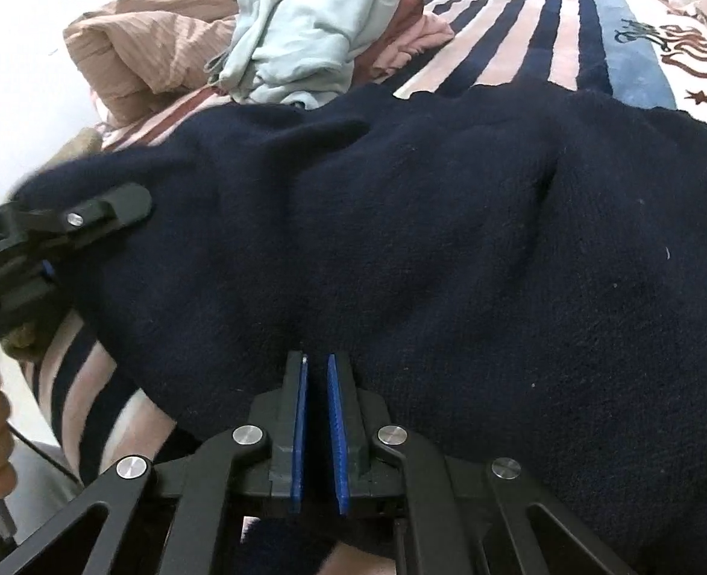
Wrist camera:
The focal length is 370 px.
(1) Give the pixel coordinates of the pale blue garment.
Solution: (313,36)
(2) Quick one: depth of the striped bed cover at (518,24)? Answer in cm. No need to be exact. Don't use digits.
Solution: thirty-eight centimetres
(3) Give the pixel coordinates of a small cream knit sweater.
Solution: not found
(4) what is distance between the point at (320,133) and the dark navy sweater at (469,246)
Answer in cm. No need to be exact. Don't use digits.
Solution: ten centimetres
